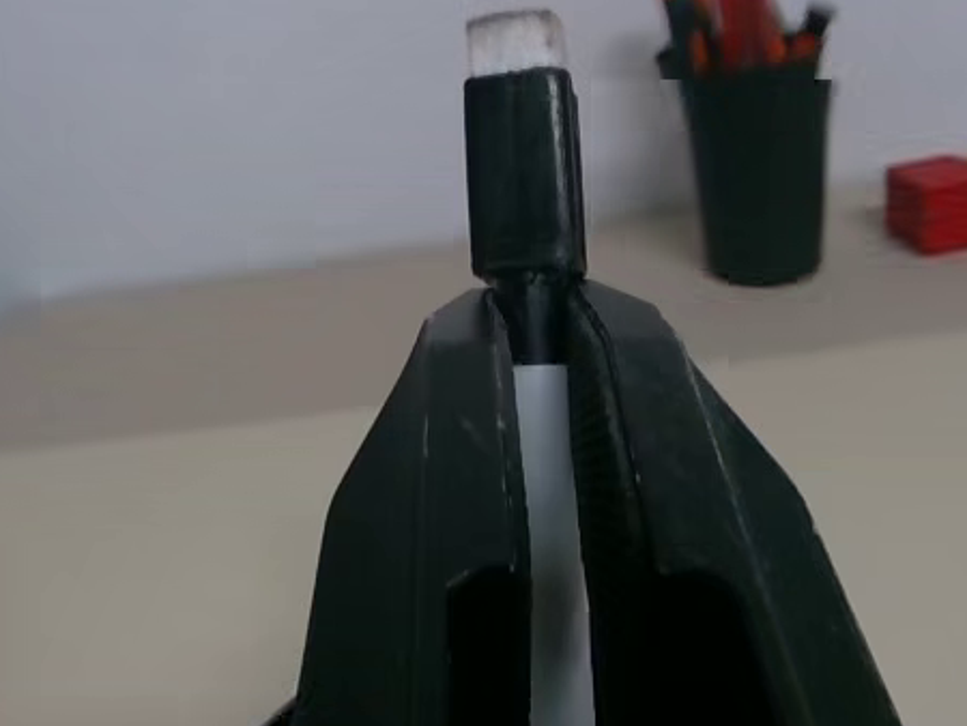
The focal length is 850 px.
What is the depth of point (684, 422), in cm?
6.9
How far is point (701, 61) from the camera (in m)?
0.427
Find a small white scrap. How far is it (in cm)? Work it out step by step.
Location: (508, 41)
Edge pixels: (469, 46), (563, 36)
Size in the image = √((563 − 469)² + (46 − 36)²) = 95 px
True size ≈ 1.3 cm
Depth = focal length × true size / size in the image = 850 × 1.3 / 95 = 11.6 cm
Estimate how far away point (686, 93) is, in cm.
43.5
